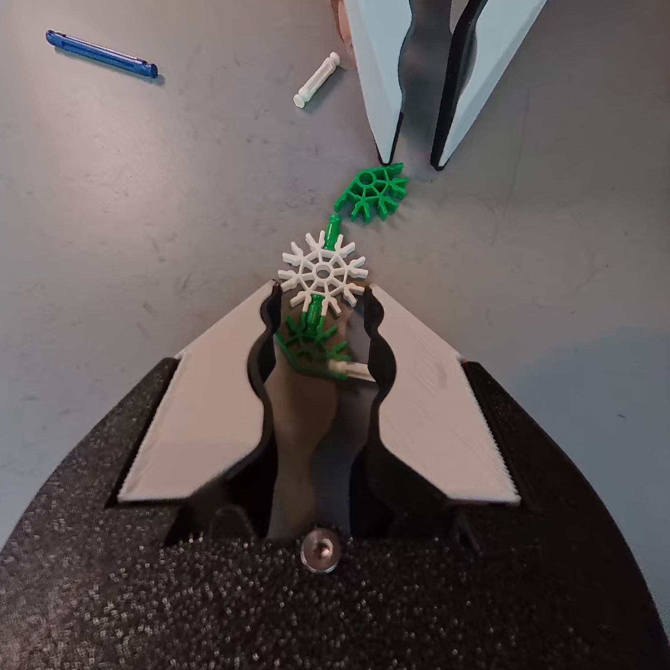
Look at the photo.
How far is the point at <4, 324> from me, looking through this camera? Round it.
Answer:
The depth of the point at <4, 324> is 6 inches.
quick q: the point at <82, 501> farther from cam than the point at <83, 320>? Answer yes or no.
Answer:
No.
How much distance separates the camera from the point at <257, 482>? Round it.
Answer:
The point at <257, 482> lies at roughly 3 inches from the camera.
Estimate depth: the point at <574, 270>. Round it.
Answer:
The point at <574, 270> appears at a camera distance of 6 inches.
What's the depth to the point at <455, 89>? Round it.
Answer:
The distance between the lens and the point at <455, 89> is 5 inches.
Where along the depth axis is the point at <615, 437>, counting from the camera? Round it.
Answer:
Looking through the camera, the point at <615, 437> is about 6 inches away.
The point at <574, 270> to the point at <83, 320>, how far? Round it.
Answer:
The distance separating the point at <574, 270> and the point at <83, 320> is roughly 9 inches.
